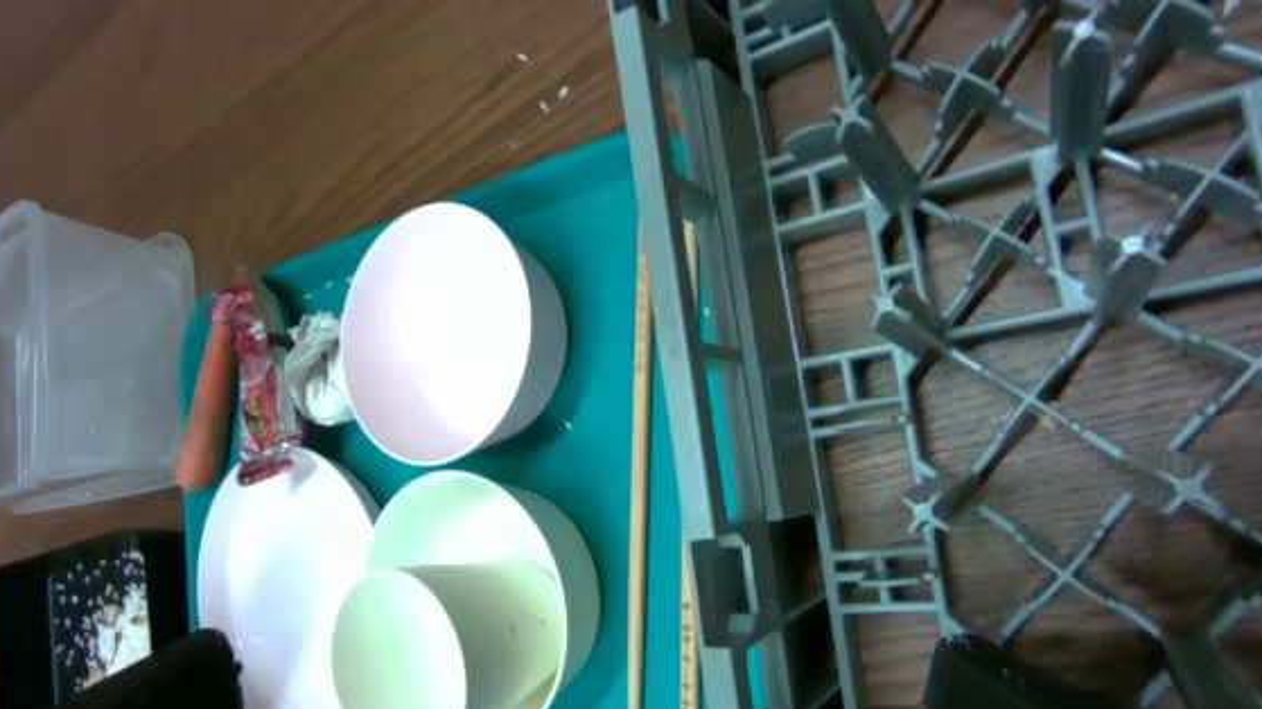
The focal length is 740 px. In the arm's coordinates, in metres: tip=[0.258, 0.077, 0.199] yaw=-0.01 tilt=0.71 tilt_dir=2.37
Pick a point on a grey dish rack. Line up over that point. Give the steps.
Grey dish rack: at (759, 382)
Going straight down, the gripper lands at: (879, 521)
Offset right in the picture ~ -0.027 m
Offset up in the picture ~ 0.048 m
Picture right, in the arm's axes = (cos(yaw), sin(yaw)) = (cos(-0.01), sin(-0.01)) = (1.000, -0.010)
Picture up, in the arm's axes = (-sin(yaw), cos(yaw)) = (0.010, 1.000)
Move = offset right * picture right + offset up * picture up = -0.027 * (1.000, -0.010) + 0.048 * (0.010, 1.000) = (-0.027, 0.048) m
Goal = tip + move = (0.258, 0.077) + (-0.027, 0.048) = (0.231, 0.125) m
Length of the move = sqrt((-0.027)**2 + 0.048**2) = 0.055 m
Lined up to begin with (within 0.02 m)? 0.055 >= 0.02, so no
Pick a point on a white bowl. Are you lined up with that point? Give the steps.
White bowl: at (452, 319)
Going straight down, the gripper lands at: (879, 521)
Offset right in the picture ~ -0.209 m
Offset up in the picture ~ 0.089 m
Picture right, in the arm's axes = (cos(yaw), sin(yaw)) = (cos(-0.01), sin(-0.01)) = (1.000, -0.010)
Picture up, in the arm's axes = (-sin(yaw), cos(yaw)) = (0.010, 1.000)
Move = offset right * picture right + offset up * picture up = -0.209 * (1.000, -0.010) + 0.089 * (0.010, 1.000) = (-0.208, 0.091) m
Goal = tip + move = (0.258, 0.077) + (-0.208, 0.091) = (0.050, 0.168) m
Length of the move = sqrt((-0.208)**2 + 0.091**2) = 0.227 m
Lined up (within 0.02 m)? 0.227 >= 0.02, so no
